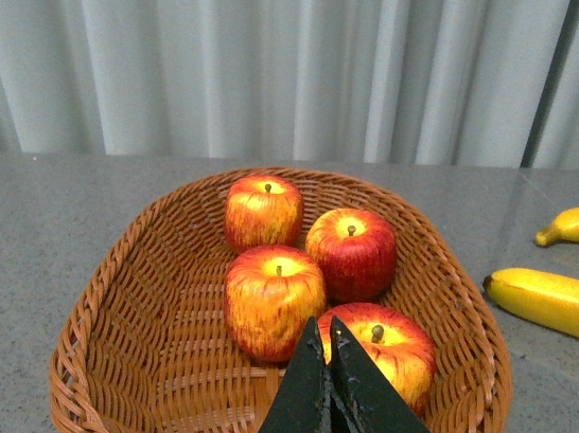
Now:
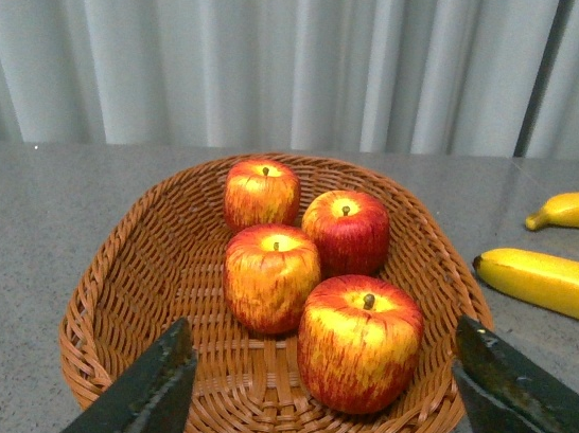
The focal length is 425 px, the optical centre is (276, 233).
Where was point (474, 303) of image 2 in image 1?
[488, 334]
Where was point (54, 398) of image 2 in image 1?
[46, 432]
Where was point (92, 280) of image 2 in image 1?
[86, 307]
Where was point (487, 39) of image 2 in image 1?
[493, 49]
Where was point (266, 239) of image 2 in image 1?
[269, 263]
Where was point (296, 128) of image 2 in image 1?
[298, 139]
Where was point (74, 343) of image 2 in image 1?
[65, 380]
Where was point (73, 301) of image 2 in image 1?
[65, 331]
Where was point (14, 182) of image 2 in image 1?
[11, 195]
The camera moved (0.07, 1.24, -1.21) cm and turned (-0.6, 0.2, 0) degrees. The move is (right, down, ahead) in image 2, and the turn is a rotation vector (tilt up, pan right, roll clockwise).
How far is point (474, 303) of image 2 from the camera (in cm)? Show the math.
Same point in image 1: (488, 334)
Lens distortion: small
With the camera's turn undone = (488, 334) rotated by (0.6, -0.2, 0) degrees = (486, 329)
Shift in y = 329 - 303 = 26 px
Pixels from centre = 329 - 233 = 96 px
Depth = (focal length × move down - pixels from centre × move ahead) / shift = (425 × 1.24 - 96 × (-1.21)) / 26 = (527 - (-116.16)) / 26 = 643.16 / 26 = 24.7 cm
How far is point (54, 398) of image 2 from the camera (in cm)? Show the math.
Same point in image 1: (46, 432)
Lens distortion: small
With the camera's turn undone = (46, 432) rotated by (0.6, -0.2, 0) degrees = (45, 427)
Shift in y = 427 - 398 = 29 px
Pixels from centre = 427 - 233 = 194 px
Depth = (focal length × move down - pixels from centre × move ahead) / shift = (425 × 1.24 - 194 × (-1.21)) / 29 = (527 - (-234.74)) / 29 = 761.74 / 29 = 26.3 cm
